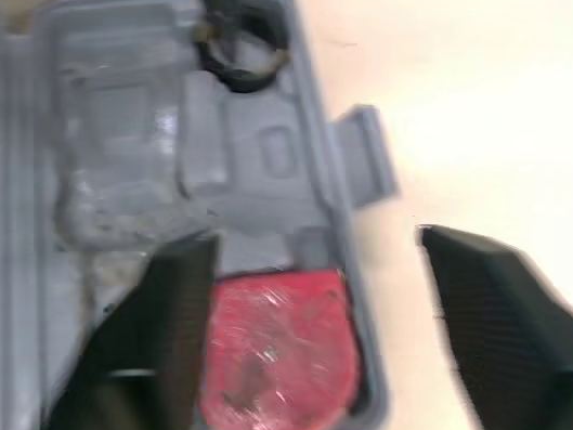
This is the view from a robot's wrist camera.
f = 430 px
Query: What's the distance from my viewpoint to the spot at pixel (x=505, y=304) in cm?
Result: 7.0
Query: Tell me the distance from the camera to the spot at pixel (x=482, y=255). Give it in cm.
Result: 7.9
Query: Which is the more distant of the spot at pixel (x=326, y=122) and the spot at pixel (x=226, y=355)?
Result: spot at pixel (x=326, y=122)
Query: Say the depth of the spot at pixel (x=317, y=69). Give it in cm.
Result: 21.2
